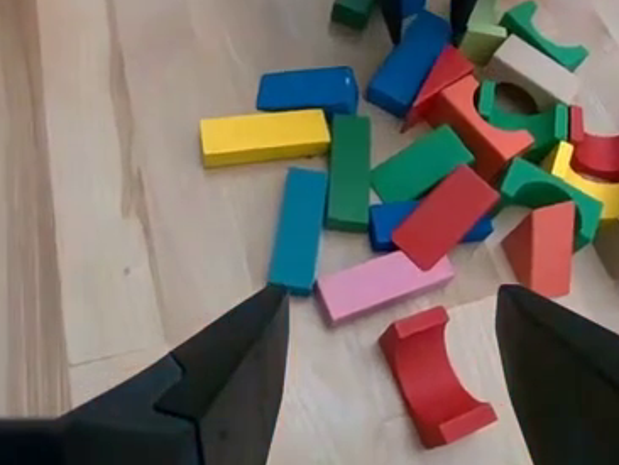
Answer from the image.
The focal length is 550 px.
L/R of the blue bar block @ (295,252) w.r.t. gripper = left
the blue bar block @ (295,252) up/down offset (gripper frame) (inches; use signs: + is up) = -3
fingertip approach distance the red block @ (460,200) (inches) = 8
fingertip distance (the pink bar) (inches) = 7
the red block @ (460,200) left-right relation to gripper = right
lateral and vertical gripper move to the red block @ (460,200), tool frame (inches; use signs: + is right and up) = [2, -2]
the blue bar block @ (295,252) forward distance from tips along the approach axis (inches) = 7
